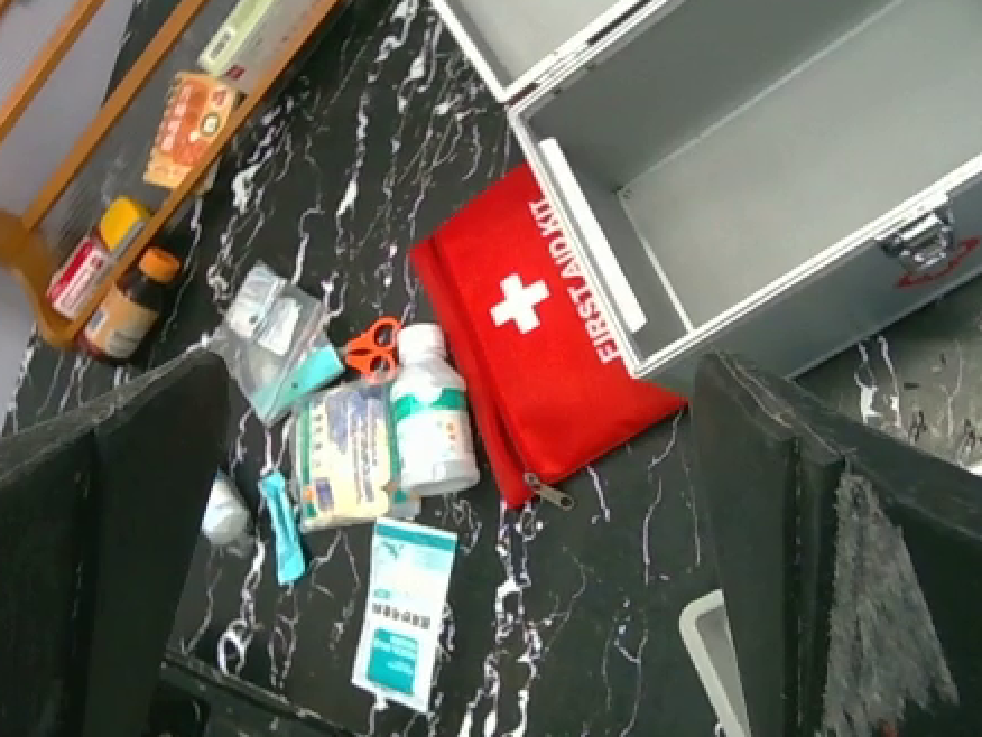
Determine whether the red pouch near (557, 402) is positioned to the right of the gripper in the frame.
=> Yes
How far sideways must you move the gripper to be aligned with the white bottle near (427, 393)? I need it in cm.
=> The arm's lateral step to align the jaws with the white bottle near (427, 393) is 3.5 centimetres left.
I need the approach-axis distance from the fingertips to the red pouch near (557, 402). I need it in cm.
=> In the pointing direction, the distance still to close between the jaws and the red pouch near (557, 402) is 17.1 centimetres.
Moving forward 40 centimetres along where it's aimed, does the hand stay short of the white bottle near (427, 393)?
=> No
